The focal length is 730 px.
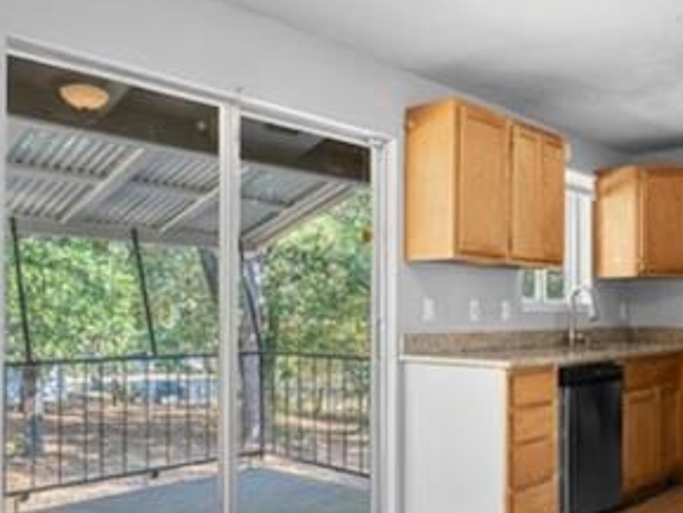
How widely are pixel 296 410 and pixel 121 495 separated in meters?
1.02

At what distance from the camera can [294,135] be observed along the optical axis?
3704 millimetres

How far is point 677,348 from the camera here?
16.7ft

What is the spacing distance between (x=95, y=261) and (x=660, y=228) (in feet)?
14.1

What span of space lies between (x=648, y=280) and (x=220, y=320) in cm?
421

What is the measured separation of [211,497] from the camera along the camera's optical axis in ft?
10.7

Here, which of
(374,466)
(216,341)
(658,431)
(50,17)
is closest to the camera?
(50,17)

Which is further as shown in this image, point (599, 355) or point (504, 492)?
point (599, 355)

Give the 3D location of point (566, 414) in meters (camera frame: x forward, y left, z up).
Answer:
(3.81, -1.20, -0.84)

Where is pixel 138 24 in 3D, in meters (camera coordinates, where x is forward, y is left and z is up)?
(2.95, 0.79, 0.90)

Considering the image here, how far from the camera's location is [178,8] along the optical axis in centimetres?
308

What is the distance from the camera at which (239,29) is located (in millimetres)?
3303

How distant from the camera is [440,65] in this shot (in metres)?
4.06

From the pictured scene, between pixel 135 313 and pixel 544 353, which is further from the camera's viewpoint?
pixel 544 353

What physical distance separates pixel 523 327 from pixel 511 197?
3.79ft

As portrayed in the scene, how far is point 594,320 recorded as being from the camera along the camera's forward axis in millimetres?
5738

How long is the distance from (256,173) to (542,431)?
194 centimetres

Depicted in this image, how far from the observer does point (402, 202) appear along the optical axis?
4045 millimetres

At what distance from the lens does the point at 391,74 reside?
13.2 feet

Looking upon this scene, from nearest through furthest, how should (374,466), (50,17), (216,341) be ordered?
(50,17) < (216,341) < (374,466)

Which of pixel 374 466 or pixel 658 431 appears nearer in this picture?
pixel 374 466

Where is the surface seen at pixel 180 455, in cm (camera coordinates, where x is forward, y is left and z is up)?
(343, 75, -93)

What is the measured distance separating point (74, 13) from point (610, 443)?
344 cm
